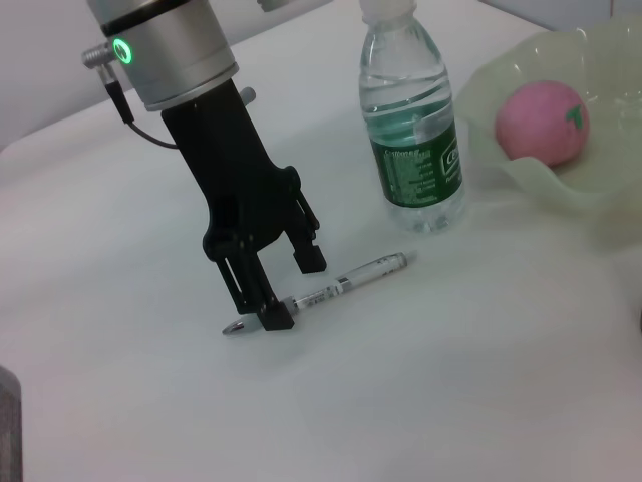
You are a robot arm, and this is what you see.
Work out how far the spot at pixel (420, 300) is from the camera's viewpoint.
Its depth is about 410mm.
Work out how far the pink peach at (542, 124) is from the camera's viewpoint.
Its depth is about 439mm.
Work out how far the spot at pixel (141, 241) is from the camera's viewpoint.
Its depth is about 546mm.
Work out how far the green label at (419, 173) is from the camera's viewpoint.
Its depth is about 416mm.
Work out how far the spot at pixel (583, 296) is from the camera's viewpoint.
Its depth is about 379mm.
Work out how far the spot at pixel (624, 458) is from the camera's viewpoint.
Its depth is about 301mm.
